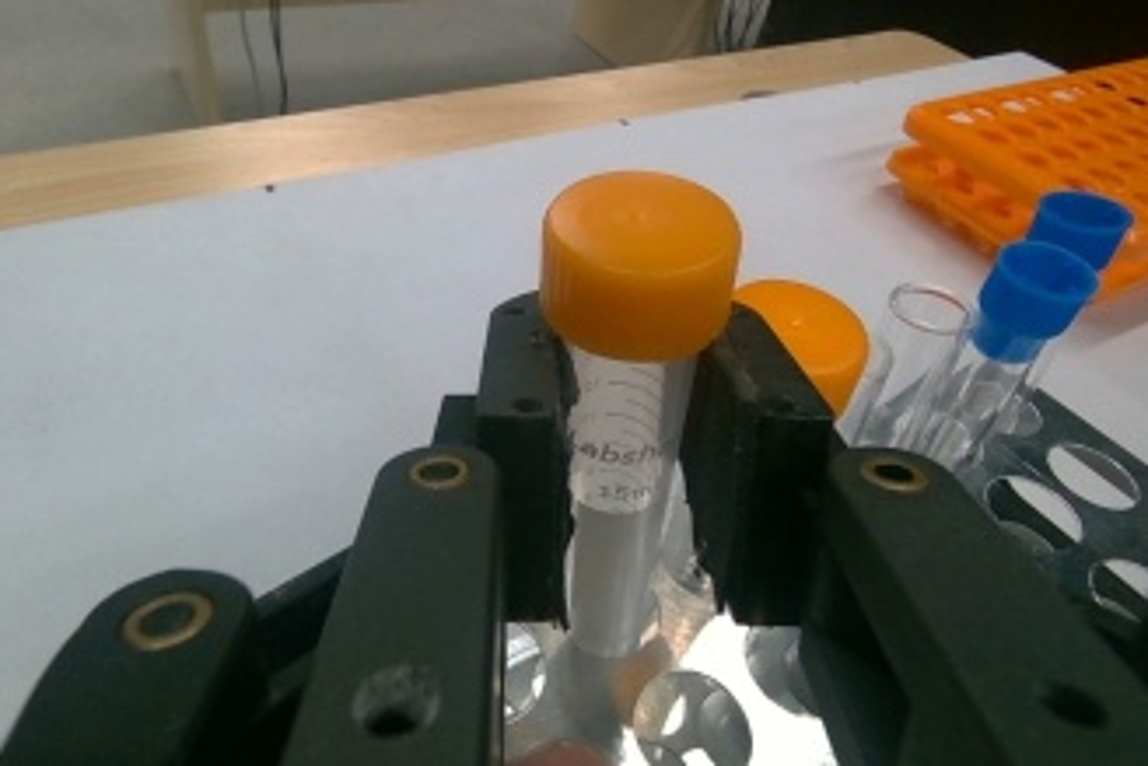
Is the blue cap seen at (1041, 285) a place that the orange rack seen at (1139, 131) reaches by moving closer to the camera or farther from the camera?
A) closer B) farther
A
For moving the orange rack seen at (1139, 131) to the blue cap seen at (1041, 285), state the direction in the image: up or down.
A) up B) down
B
